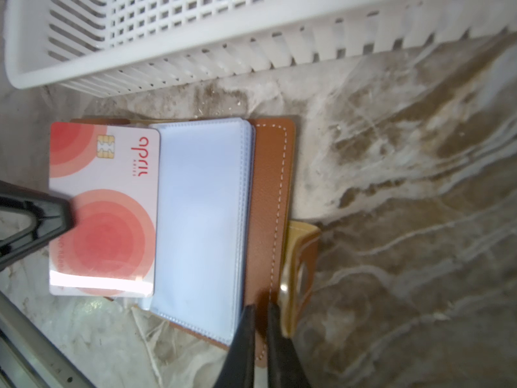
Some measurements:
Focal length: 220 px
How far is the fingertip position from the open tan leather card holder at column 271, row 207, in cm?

4.5 centimetres

